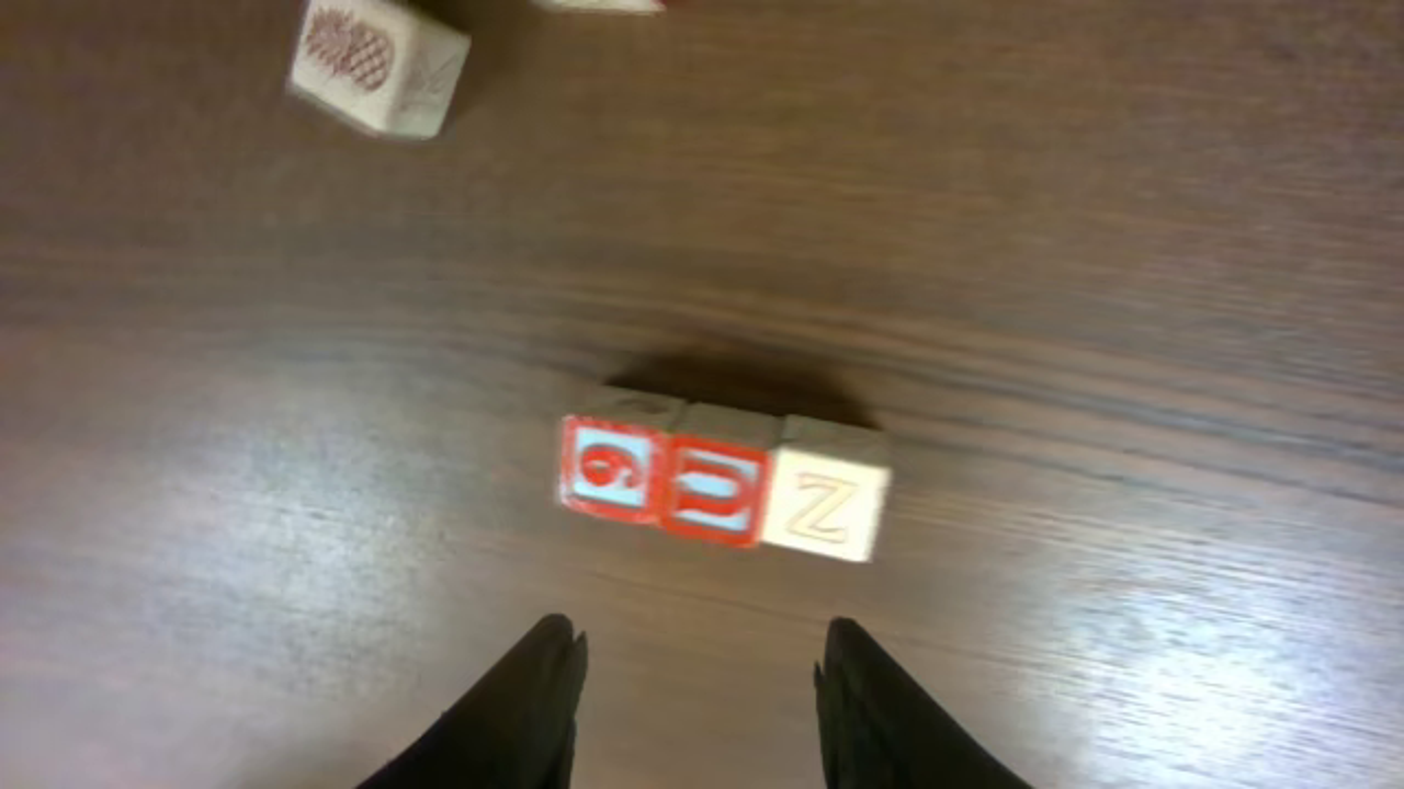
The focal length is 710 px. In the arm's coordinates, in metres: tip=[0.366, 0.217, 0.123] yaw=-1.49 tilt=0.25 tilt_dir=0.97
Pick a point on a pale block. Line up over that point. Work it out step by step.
Pale block: pixel (378, 62)
Spot straight below the gripper: (780, 394)
Offset right in the picture ~ -0.104 m
Offset up in the picture ~ 0.092 m
Picture right, in the arm's axes = (cos(yaw), sin(yaw)) = (cos(-1.49), sin(-1.49)) = (0.081, -0.997)
Picture up, in the arm's axes = (-sin(yaw), cos(yaw)) = (0.997, 0.081)
Move = offset right * picture right + offset up * picture up = -0.104 * (0.081, -0.997) + 0.092 * (0.997, 0.081) = (0.083, 0.111) m
New position = tip + move = (0.366, 0.217) + (0.083, 0.111) = (0.449, 0.328) m
Distance to move = sqrt(0.083**2 + 0.111**2) = 0.139 m
Already lined up (within 0.02 m)? 0.139 >= 0.02, so no
